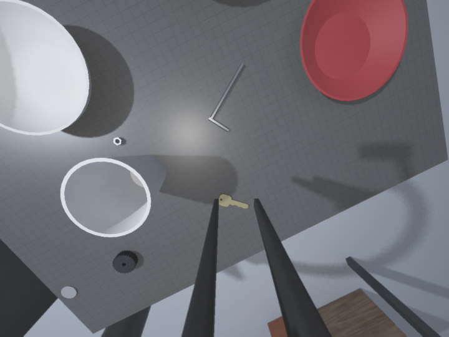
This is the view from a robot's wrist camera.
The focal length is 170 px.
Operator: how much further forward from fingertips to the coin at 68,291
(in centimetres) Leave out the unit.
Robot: 6.4
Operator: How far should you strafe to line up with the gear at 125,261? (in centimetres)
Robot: 16.6 left
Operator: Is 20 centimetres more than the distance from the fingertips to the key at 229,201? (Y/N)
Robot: Y
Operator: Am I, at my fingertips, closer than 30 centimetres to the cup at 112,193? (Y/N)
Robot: Y
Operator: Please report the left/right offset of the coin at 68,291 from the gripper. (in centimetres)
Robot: 26.7 left
